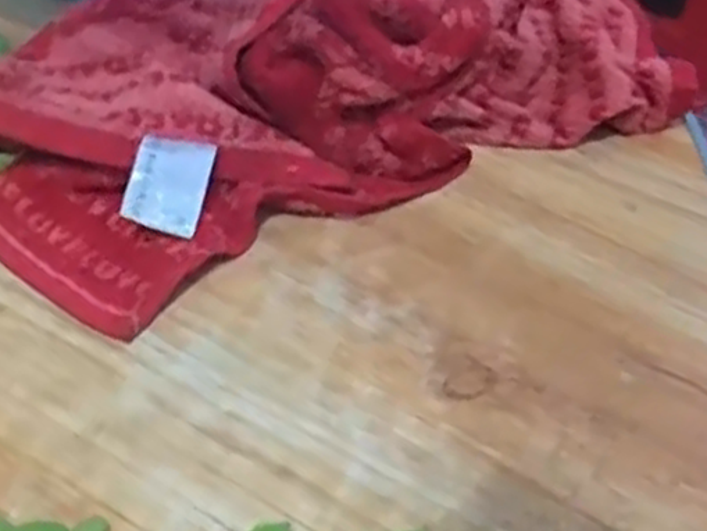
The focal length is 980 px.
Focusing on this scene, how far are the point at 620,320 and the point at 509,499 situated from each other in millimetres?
89

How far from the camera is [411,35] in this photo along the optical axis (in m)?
0.386

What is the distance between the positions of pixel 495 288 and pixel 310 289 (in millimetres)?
70

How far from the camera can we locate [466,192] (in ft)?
1.329

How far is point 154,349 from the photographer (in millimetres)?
353

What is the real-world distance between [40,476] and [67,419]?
0.021 meters

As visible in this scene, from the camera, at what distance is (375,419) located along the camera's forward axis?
0.331m

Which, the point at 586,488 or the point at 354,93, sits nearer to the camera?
the point at 586,488

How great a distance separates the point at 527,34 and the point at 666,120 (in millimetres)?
72

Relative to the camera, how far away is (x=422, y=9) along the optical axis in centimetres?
38.7

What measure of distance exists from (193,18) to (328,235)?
4.59 inches

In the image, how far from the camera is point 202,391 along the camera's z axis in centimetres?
34.2

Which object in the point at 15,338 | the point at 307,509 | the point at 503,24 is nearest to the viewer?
the point at 307,509

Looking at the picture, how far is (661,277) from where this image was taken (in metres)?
0.372

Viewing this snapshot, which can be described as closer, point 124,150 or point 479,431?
point 479,431

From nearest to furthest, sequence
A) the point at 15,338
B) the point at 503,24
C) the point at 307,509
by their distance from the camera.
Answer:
the point at 307,509
the point at 15,338
the point at 503,24

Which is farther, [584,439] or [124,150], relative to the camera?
[124,150]

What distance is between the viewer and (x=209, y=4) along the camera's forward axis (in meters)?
0.424

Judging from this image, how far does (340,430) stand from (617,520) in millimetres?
95

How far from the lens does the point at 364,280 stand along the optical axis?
0.374 metres

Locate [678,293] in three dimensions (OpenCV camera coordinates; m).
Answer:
(0.125, 0.011, 0.366)

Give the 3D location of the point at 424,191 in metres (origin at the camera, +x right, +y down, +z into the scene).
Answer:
(0.030, -0.031, 0.407)

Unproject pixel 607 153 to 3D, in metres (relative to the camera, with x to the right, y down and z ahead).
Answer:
(0.111, -0.049, 0.418)
